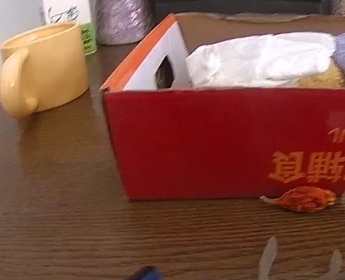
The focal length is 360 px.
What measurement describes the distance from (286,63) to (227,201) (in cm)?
9.5

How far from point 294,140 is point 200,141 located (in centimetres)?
4.8

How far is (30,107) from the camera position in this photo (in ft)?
1.127

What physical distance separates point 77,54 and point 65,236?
0.231 m

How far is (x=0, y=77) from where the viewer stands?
31.1 centimetres

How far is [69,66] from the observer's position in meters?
0.371

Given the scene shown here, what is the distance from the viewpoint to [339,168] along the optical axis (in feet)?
0.601

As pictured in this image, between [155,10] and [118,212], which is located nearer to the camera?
[118,212]

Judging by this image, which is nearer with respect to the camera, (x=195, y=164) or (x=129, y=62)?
(x=195, y=164)

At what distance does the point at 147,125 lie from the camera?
18.7 centimetres

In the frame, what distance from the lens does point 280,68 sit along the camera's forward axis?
21.7cm

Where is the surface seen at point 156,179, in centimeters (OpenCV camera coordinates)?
(-0.9, 2.2, 20.6)

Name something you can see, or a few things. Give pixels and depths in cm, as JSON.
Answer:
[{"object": "desk", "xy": [16, 202], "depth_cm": 23.7}]

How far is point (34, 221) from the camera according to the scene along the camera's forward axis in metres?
0.216

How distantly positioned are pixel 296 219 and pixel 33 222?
0.160 metres

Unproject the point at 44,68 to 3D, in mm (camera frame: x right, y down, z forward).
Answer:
(-132, -74, 351)

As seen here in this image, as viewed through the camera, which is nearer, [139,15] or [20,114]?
[20,114]

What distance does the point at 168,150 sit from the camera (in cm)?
19.4
